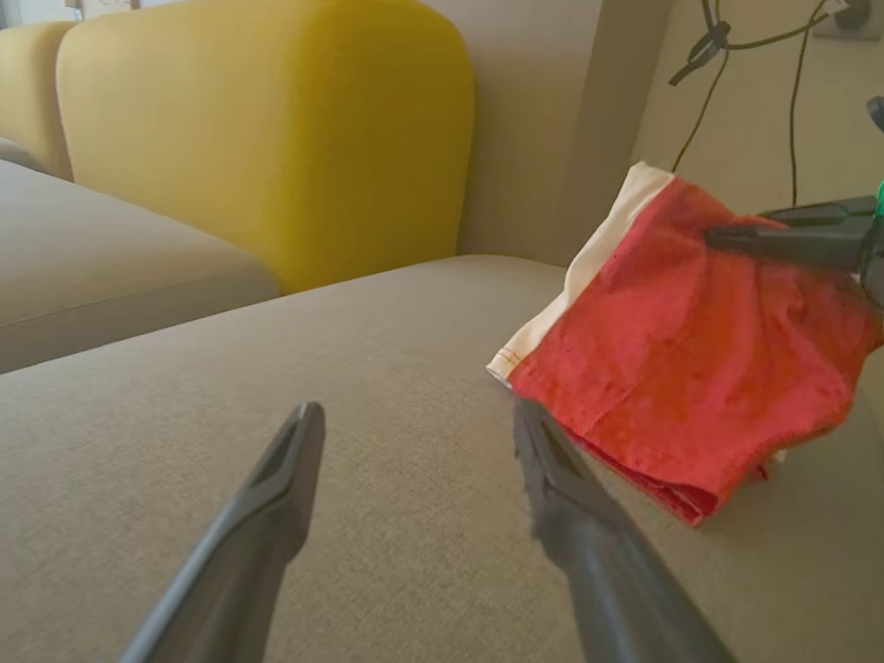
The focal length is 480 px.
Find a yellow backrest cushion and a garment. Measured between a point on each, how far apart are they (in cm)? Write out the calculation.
Yellow backrest cushion: at (258, 126), depth: about 64.5 cm
Garment: at (671, 355), depth: about 26.3 cm
Difference across the image: about 45.8 cm
Depth difference = 64.5 - 26.3 = 38.2 cm
Distance = sqrt(difference across the image^2 + depth difference^2) = sqrt(45.8^2 + 38.2^2) = 59.6 cm
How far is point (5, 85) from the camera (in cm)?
129.6
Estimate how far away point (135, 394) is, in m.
0.274
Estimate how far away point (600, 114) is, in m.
0.736
